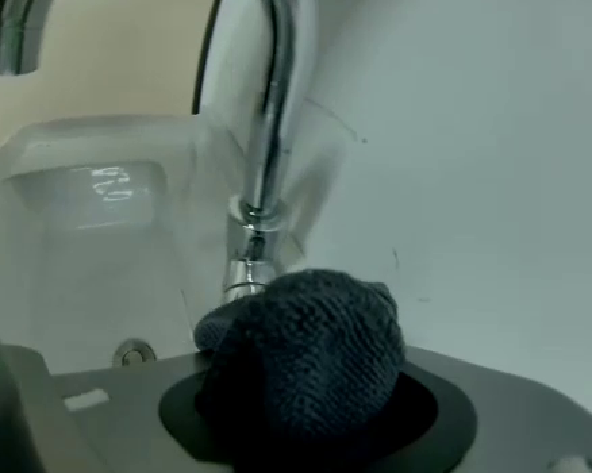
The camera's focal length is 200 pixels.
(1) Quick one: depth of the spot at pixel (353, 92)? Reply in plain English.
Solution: 5.4 in, roughly.
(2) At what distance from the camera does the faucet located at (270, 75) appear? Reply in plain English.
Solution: Depth: 3.1 in.
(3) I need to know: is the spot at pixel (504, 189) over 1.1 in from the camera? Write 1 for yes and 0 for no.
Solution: 1
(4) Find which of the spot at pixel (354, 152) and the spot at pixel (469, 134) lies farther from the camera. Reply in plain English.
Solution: The spot at pixel (354, 152) is deeper.
